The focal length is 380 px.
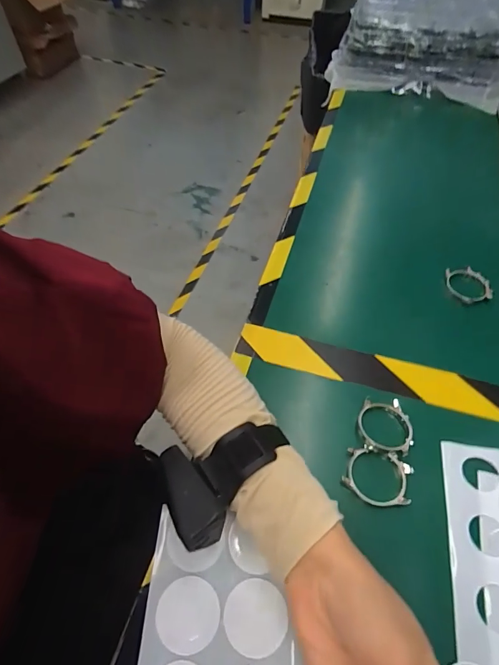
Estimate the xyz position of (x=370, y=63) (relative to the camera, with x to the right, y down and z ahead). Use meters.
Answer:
(0.228, -0.508, 0.714)

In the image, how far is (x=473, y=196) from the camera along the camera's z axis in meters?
0.701

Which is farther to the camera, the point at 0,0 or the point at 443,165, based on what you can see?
the point at 0,0

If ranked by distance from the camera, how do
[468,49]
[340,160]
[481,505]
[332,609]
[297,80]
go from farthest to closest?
[297,80] → [340,160] → [468,49] → [481,505] → [332,609]

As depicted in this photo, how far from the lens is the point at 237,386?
12.02 inches

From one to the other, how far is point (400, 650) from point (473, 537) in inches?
5.28

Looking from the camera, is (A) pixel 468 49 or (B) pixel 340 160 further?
(B) pixel 340 160

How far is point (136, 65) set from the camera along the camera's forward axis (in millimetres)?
2371

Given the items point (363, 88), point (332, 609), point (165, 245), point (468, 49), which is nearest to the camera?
point (332, 609)

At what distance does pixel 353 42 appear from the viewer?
711 mm

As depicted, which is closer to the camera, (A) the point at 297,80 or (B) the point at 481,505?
(B) the point at 481,505

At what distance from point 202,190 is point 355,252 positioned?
3.679ft

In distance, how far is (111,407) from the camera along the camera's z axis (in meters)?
0.265

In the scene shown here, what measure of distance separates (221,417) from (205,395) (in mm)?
23

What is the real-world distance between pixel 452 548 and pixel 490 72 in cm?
77.1

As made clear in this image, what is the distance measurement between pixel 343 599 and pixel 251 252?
140.9 centimetres

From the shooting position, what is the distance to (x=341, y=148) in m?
0.814

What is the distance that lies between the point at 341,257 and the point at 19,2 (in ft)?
7.927

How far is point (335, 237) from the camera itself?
872 millimetres

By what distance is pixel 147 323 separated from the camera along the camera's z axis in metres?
0.259

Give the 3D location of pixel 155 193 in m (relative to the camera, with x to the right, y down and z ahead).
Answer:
(-0.415, -0.616, 1.668)

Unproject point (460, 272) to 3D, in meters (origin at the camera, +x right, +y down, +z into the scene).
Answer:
(0.247, -0.070, 0.443)

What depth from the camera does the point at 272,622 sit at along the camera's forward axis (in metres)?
0.256
